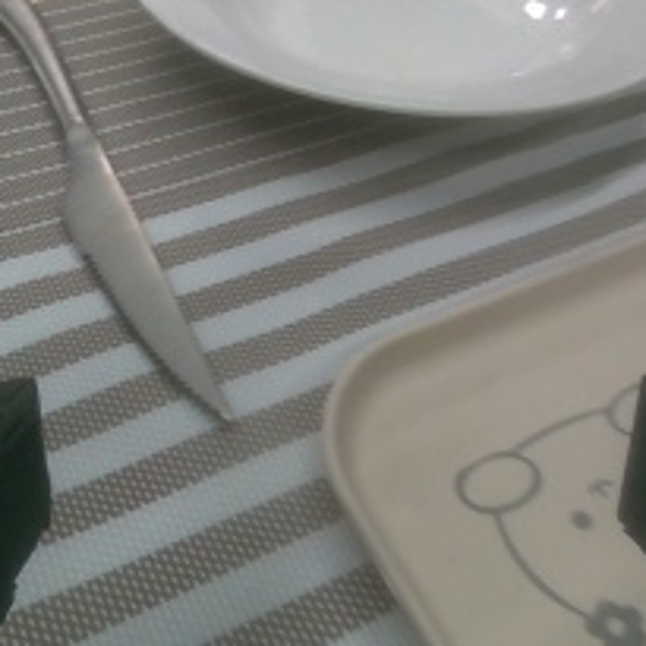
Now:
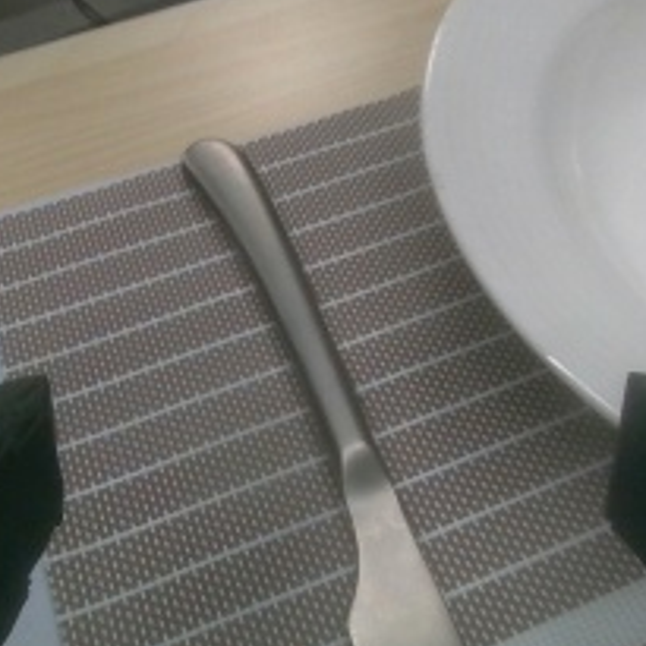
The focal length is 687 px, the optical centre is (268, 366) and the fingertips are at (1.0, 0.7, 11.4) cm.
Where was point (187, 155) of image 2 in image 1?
out of view
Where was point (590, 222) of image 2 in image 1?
[248, 18]
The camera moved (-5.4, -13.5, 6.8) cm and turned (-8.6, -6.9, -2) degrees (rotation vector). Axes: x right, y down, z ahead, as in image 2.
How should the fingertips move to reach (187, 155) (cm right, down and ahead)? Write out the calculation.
In image 1: out of view, so can't triangulate
Estimated depth ~ 19.8 cm
Right of the camera = (x - centre x) * depth / focal length = (187 - 268) * 19.8 / 687 = -2.3 cm
Down from the camera = (y - centre y) * depth / focal length = (155 - 366) * 19.8 / 687 = -6.1 cm
From the fingertips = (right, down, depth) - fingertips = (-2.3, -6.1, 19.8) - (1.0, 0.7, 11.4) = (-3.3, -6.8, 8.4) cm
Would the fingertips close on that exact spot? no
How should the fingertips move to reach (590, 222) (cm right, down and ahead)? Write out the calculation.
In image 1: (248, 18)
Lens distortion: small
With the camera's turn undone = (248, 18) rotated by (8.6, 6.9, 2) degrees = (348, -125)
Disparity in y = -125 - 222 = -347 px
Pixels from centre = -125 - 366 = -491 px
Depth = (focal length * move down - pixels from centre * move ahead) / disparity = (687 * (-13.5) - (-491) * 6.8) / (-347) = (-9274.5 - (-3338.8)) / (-347) = -5935.7 / (-347) = 17.1 cm
Right of the camera = (x - centre x) * depth / focal length = (590 - 268) * 17.1 / 687 = 8.0 cm
Down from the camera = (y - centre y) * depth / focal length = (222 - 366) * 17.1 / 687 = -3.6 cm
From the fingertips = (right, down, depth) - fingertips = (8.0, -3.6, 17.1) - (1.0, 0.7, 11.4) = (7.0, -4.3, 5.7) cm
Would the fingertips close on that exact spot? no
